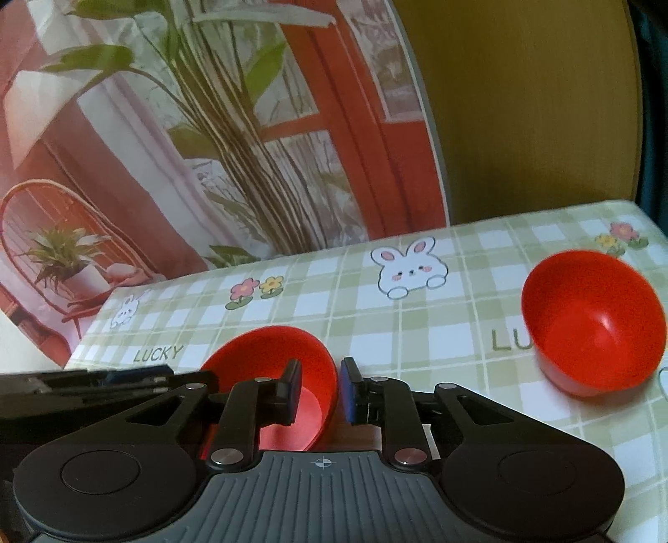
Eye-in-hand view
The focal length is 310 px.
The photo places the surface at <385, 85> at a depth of 26.9 centimeters.
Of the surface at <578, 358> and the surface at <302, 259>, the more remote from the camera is the surface at <302, 259>.
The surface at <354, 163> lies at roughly 34.1 centimeters from the camera.
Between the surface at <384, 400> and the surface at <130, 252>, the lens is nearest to the surface at <384, 400>.
